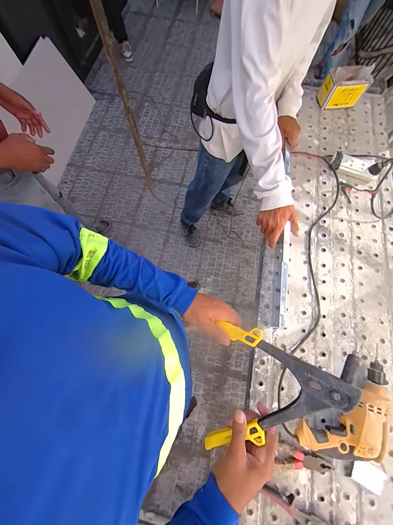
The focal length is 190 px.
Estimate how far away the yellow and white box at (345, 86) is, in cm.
71.1
